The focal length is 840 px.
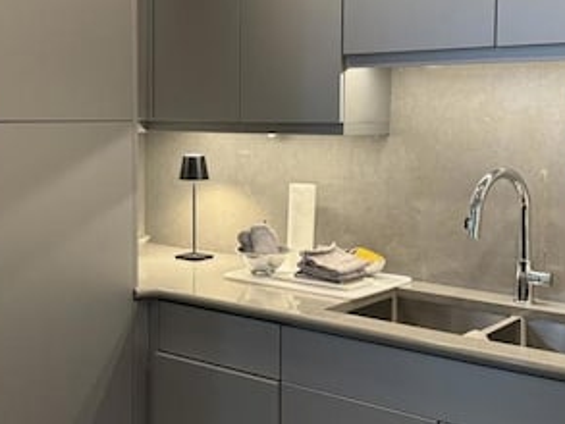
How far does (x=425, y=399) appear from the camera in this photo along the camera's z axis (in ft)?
6.84

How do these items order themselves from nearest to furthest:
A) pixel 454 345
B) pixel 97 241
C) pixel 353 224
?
pixel 454 345
pixel 97 241
pixel 353 224

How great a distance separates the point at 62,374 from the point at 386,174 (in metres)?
1.21

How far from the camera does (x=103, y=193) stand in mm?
2414

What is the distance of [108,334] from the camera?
2485 millimetres

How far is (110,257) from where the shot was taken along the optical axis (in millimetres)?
2465

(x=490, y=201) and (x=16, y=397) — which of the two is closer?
(x=16, y=397)

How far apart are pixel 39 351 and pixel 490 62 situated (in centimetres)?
144

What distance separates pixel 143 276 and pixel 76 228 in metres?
0.47

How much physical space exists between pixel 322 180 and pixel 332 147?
0.40 feet

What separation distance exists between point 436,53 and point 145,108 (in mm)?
1110

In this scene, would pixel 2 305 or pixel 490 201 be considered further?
pixel 490 201

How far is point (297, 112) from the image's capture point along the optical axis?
8.50ft

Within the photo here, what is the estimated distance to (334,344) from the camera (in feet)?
7.28

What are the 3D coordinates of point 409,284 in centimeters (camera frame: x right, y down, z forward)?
(39, 22, 268)

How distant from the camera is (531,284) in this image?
97.1 inches

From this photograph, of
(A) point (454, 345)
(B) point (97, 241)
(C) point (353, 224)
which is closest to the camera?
(A) point (454, 345)

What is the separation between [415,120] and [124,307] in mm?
1092

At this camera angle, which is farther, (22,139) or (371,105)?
(371,105)

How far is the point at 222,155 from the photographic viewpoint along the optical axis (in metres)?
3.22

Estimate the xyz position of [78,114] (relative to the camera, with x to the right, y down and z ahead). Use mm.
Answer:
(-572, -272, 2301)

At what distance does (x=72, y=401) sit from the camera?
2.38 meters

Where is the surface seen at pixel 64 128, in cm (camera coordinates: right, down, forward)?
(-60, -23, 227)
